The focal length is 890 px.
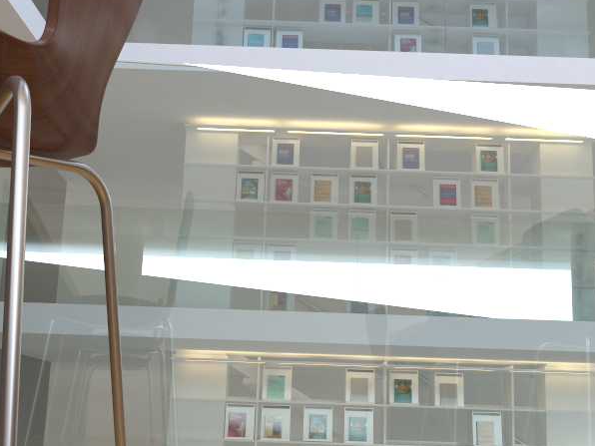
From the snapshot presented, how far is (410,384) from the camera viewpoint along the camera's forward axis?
158cm

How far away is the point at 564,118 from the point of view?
5.65 ft

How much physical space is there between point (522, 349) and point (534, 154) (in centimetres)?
38

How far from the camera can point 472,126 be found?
1.70 metres

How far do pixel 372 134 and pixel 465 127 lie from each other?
181mm

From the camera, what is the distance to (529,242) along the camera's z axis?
1.66 meters

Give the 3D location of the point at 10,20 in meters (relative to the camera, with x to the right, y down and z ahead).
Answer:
(-2.01, -1.42, 6.22)

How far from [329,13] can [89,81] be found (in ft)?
21.2

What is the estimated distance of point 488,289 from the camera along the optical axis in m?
1.63

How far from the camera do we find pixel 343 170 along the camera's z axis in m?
1.66

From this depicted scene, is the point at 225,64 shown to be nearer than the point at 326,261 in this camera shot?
No

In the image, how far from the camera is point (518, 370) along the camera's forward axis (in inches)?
63.2

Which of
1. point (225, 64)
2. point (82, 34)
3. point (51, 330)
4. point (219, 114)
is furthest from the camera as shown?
point (225, 64)

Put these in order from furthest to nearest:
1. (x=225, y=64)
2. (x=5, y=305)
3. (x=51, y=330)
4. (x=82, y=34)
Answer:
1. (x=225, y=64)
2. (x=51, y=330)
3. (x=82, y=34)
4. (x=5, y=305)

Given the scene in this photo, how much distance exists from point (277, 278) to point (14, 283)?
102 cm

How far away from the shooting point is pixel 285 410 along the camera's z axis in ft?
5.10

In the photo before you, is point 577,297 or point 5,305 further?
point 577,297

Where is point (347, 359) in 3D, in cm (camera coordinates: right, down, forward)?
(9, 25, 158)

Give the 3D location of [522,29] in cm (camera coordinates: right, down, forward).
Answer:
(179, -154, 708)

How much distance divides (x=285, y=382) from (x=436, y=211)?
427mm

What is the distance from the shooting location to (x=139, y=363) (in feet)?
5.09

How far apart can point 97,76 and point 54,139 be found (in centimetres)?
8
